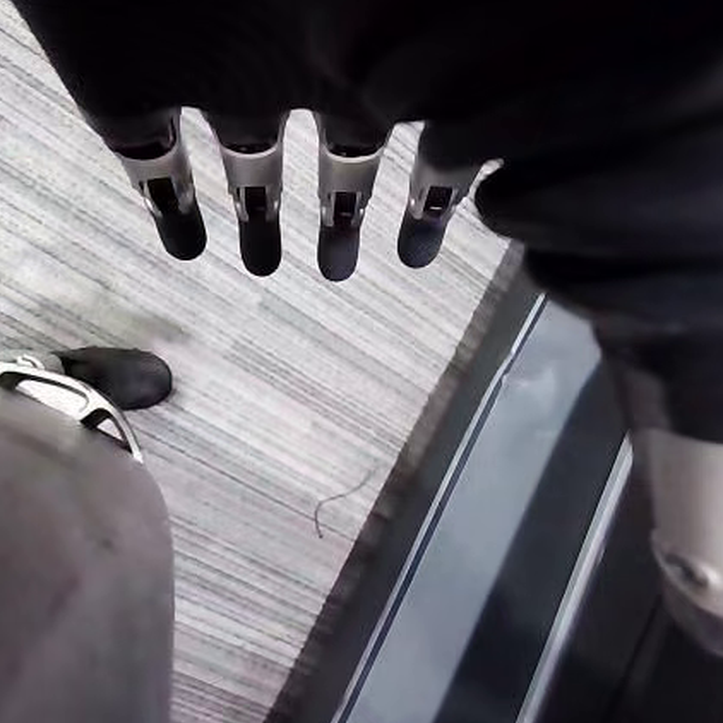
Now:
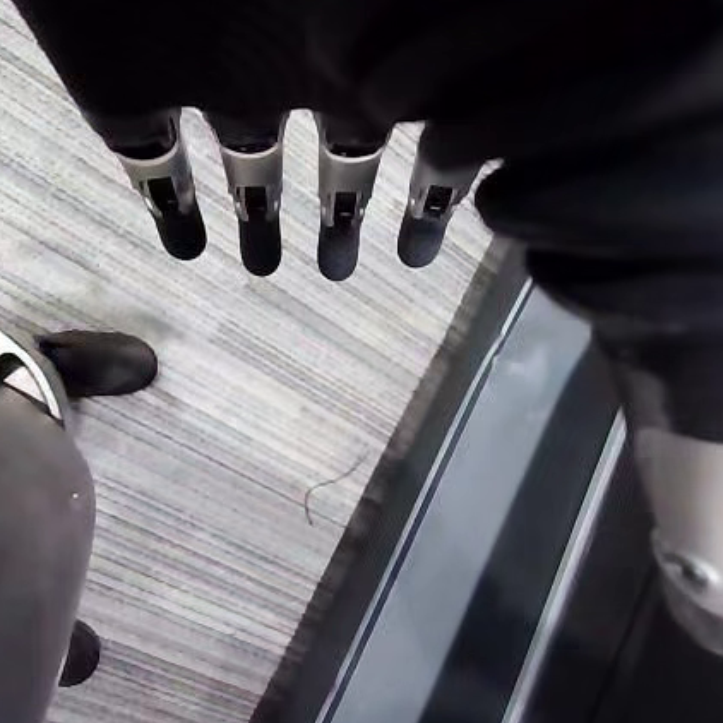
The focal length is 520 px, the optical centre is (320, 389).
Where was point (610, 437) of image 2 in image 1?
[619, 458]
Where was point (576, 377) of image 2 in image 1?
[586, 396]
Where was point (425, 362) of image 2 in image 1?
[435, 378]
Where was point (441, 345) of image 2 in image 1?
[450, 362]
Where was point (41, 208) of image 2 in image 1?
[64, 228]
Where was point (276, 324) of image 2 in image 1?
[289, 341]
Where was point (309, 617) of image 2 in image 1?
[318, 630]
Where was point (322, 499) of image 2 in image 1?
[332, 513]
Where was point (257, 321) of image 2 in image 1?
[270, 337]
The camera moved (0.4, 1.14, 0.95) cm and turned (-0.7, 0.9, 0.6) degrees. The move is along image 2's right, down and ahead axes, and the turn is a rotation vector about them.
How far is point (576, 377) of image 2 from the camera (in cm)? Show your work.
In image 1: (586, 396)
Lens distortion: small
With the camera's turn undone = (586, 396) rotated by (0.7, -0.9, -0.6) degrees = (576, 387)
Shift in y = 387 − 377 = 10 px
Pixels from centre = 387 − 389 = -2 px
Depth = (focal length × move down − pixels from centre × move ahead) ÷ shift = (520 × 1.14 − (-2) × 0.95) ÷ 10 = (592.8 − (-1.9)) ÷ 10 = 594.7 ÷ 10 = 59.5 cm
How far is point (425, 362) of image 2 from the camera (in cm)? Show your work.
In image 1: (435, 378)
Lens distortion: small
With the camera's turn undone = (435, 378) rotated by (0.7, -0.9, -0.6) degrees = (426, 371)
Shift in y = 371 − 362 = 9 px, too small to triangulate
Depth by eye ≈ 69.4 cm
